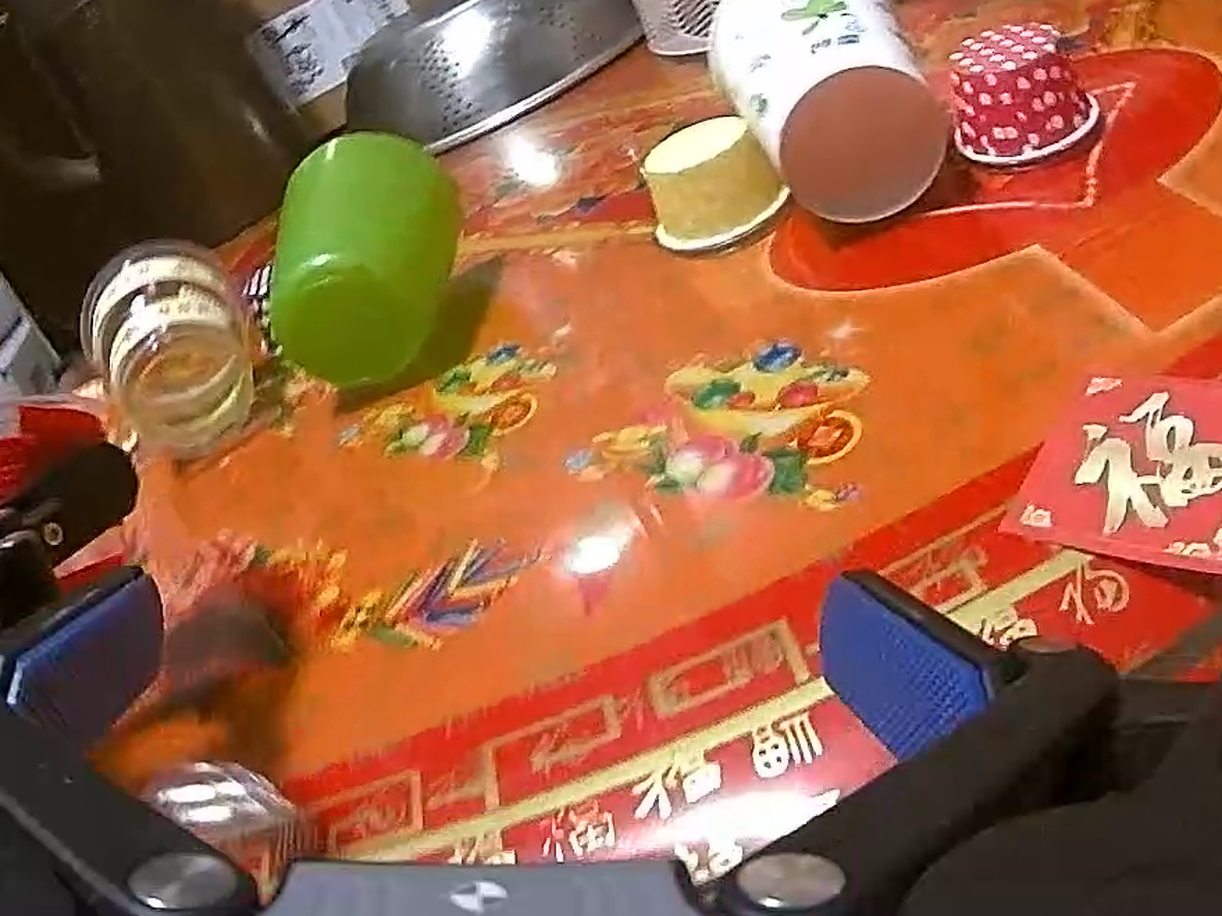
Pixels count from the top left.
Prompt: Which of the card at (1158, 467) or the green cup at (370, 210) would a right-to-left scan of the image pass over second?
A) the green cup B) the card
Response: A

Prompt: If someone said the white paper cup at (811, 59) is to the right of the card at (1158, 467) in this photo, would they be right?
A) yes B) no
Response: B

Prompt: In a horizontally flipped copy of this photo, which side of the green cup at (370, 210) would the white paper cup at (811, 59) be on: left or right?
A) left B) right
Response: A

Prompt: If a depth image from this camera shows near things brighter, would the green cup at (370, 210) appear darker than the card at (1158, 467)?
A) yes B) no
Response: A

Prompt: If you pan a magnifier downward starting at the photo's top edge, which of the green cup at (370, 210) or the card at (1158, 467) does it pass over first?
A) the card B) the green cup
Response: B

